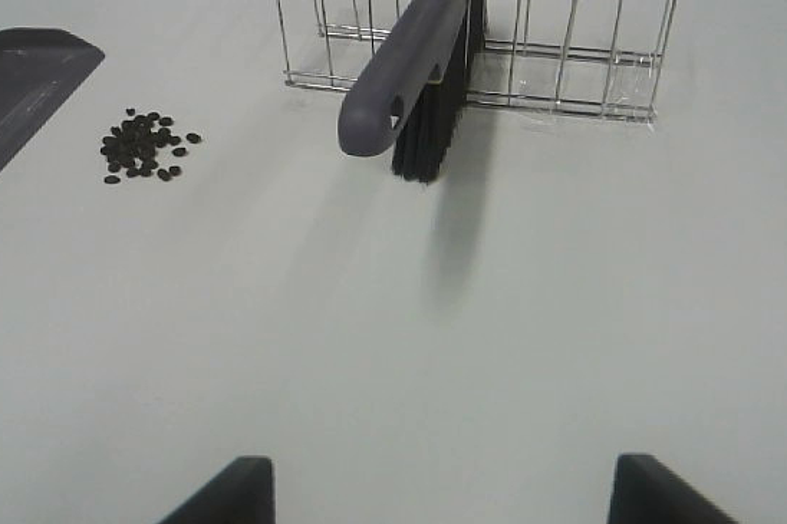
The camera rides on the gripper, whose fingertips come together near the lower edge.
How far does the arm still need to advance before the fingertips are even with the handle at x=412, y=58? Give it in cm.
31.1cm.
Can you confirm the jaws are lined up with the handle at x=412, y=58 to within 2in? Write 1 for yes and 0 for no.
0
